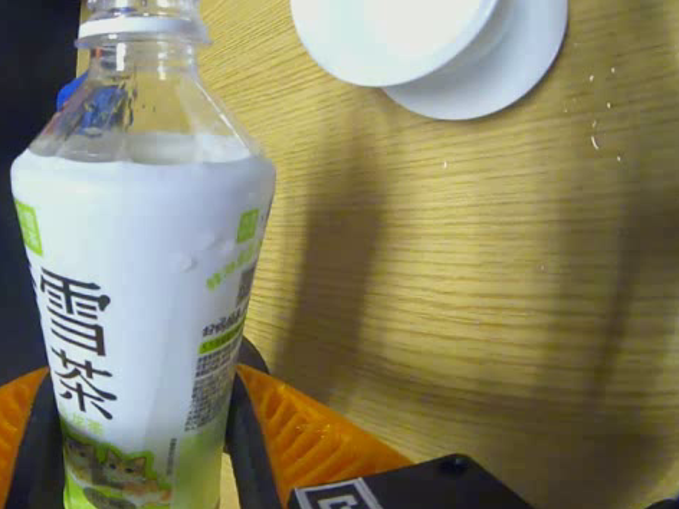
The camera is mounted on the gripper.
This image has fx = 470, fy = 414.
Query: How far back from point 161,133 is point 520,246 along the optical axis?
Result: 0.062 metres.
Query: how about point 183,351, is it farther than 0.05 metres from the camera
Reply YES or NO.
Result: YES.
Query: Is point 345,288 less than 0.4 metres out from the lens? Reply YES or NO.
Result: YES.
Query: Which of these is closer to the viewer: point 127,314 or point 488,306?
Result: Point 127,314.
